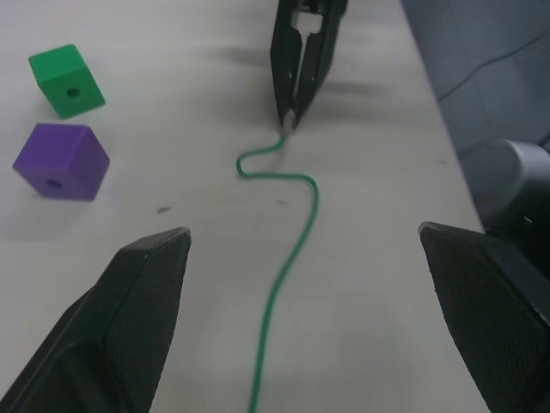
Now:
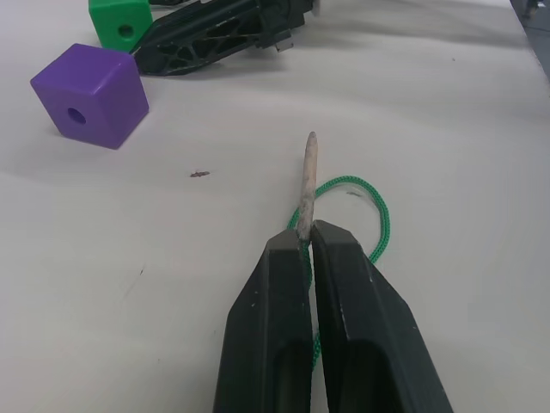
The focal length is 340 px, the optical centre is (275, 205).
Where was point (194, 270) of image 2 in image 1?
hidden
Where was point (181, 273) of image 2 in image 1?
hidden
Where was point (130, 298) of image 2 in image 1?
hidden
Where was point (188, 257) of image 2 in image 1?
hidden
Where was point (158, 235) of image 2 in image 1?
hidden
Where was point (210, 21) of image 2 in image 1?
moved
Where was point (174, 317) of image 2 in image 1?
hidden
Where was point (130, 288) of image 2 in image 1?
hidden
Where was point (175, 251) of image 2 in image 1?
hidden
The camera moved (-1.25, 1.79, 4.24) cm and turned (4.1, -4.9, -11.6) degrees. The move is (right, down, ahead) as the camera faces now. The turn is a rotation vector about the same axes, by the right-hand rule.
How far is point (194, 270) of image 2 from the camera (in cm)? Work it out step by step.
In image 1: hidden, so can't triangulate
Depth ≈ 11.5 cm
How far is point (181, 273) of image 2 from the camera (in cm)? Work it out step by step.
In image 1: hidden, so can't triangulate
Depth ≈ 11.5 cm
